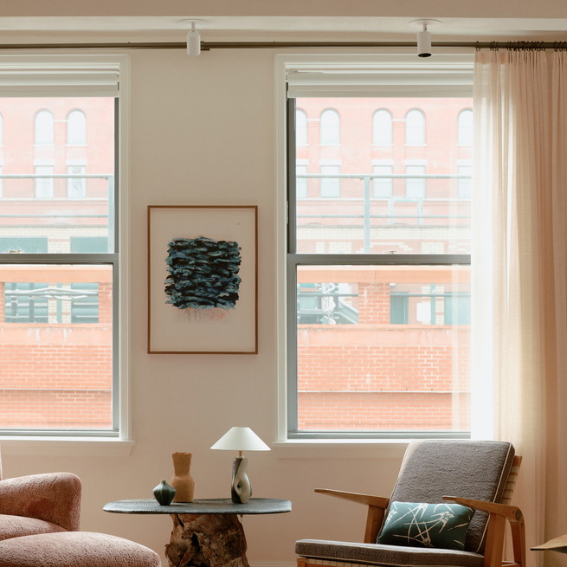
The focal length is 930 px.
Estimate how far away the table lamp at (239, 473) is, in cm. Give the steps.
Endpoints: (224, 434), (249, 499)
Physical span ≈ 35.3 cm
Span in the image = √((249 − 224)² + (499 − 434)²) = 70 px
Depth = focal length × physical span ÷ span in the image = 930 × 35.3 ÷ 70 = 469.0 cm
